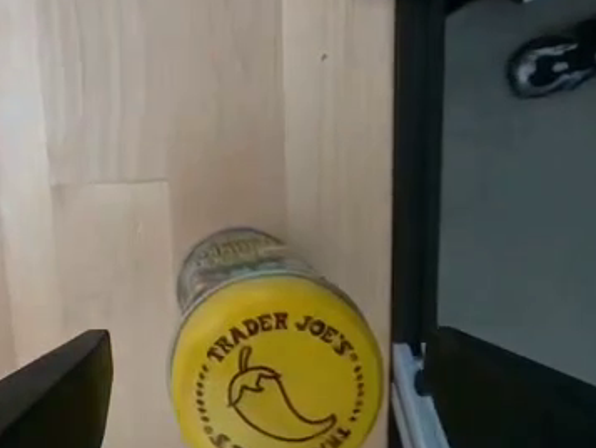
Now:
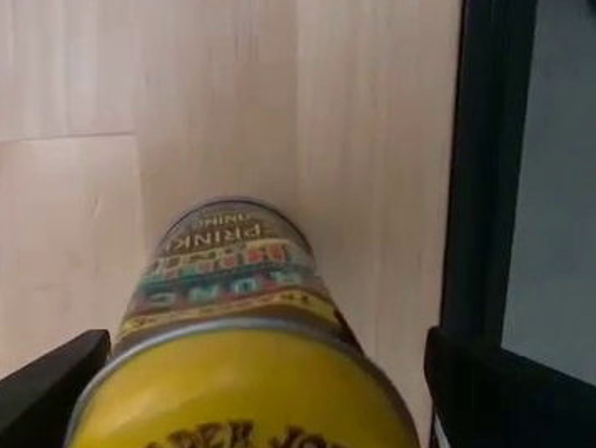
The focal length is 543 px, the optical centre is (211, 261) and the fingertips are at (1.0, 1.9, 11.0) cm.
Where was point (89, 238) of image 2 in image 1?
[130, 255]
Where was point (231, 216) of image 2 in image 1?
[242, 236]
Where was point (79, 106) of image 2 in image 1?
[127, 160]
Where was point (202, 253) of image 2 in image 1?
[229, 255]
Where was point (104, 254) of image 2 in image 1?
[140, 269]
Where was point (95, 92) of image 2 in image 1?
[139, 151]
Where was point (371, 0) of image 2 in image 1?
[333, 89]
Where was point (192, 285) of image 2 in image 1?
[231, 268]
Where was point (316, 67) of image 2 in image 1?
[297, 134]
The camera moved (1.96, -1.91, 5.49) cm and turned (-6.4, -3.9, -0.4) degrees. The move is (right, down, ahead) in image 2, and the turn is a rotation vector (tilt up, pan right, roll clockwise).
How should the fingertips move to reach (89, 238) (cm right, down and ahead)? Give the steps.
Match in image 1: (130, 255)
Lens distortion: small
Without the rotation = (130, 255) rotated by (6.4, 3.9, 0.4) degrees = (167, 194)
Parallax in x = 167 - 89 = 78 px
Pixels from centre = 167 - 211 = -44 px
Depth = (focal length × move right - pixels from centre × move ahead) / parallax = (543 × 1.96 - (-44) × 5.49) / 78 = (1064.28 - (-241.56)) / 78 = 1305.84 / 78 = 16.7 cm
Right of the camera = (x - centre x) × depth / focal length = (89 - 211) × 16.7 / 543 = -3.8 cm
Down from the camera = (y - centre y) × depth / focal length = (238 - 261) × 16.7 / 543 = -0.7 cm
From the fingertips = (right, down, depth) - fingertips = (-3.8, -0.7, 16.7) - (1.0, 1.9, 11.0) = (-4.8, -2.6, 5.7) cm
Is that point where the fingertips would close? no
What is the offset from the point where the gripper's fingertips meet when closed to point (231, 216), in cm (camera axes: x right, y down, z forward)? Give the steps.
Match in image 1: (242, 236)
Lens distortion: small
Without the rotation = (242, 236) rotated by (6.4, 3.9, 0.4) degrees = (280, 175)
Parallax in x = 280 - 231 = 49 px
Pixels from centre = 280 - 211 = 69 px
Depth = (focal length × move right - pixels from centre × move ahead) / parallax = (543 × 1.96 - 69 × 5.49) / 49 = (1064.28 - 378.81) / 49 = 685.47 / 49 = 14.0 cm
Right of the camera = (x - centre x) × depth / focal length = (231 - 211) × 14.0 / 543 = 0.5 cm
Down from the camera = (y - centre y) × depth / focal length = (216 - 261) × 14.0 / 543 = -1.2 cm
From the fingertips = (right, down, depth) - fingertips = (0.5, -1.2, 14.0) - (1.0, 1.9, 11.0) = (-0.5, -3.1, 3.0) cm
Is that point where the fingertips would close? no
